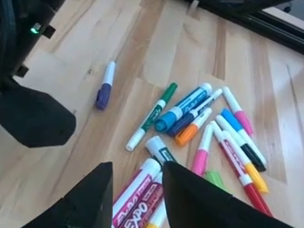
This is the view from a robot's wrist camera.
By my estimate, the gap you see red markers seen at (138,215) is 24.5 cm from the camera.
The depth of pixel (187,34) is 51.9 cm.
Of the two, pixel (260,141) and pixel (15,177), the one nearest the camera is pixel (15,177).
In this image, the depth of pixel (291,188) is roughly 36.7 cm.
Between pixel (129,90) and pixel (43,23), the one closer to the camera is pixel (43,23).
